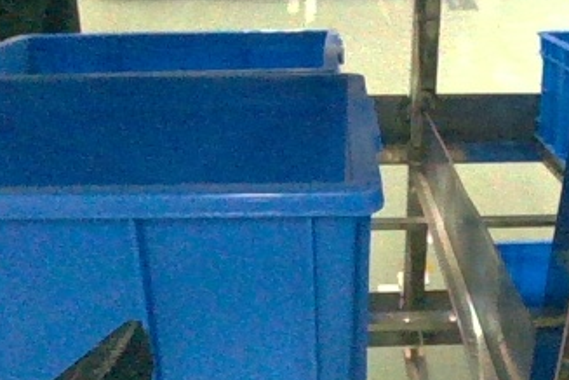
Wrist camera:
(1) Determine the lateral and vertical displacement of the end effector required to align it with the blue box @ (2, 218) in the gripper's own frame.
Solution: Shift 21.6 centimetres left and 14.6 centimetres down.
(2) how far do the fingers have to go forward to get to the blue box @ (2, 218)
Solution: Still 24.3 centimetres.
